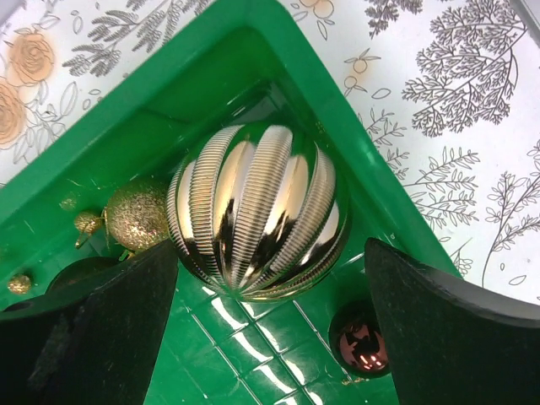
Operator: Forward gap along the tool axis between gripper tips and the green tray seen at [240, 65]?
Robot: About 5.6 cm.
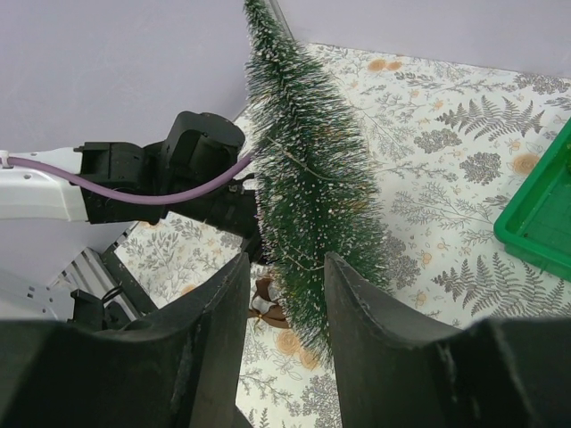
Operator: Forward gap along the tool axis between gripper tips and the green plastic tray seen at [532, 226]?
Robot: About 19.9 cm.
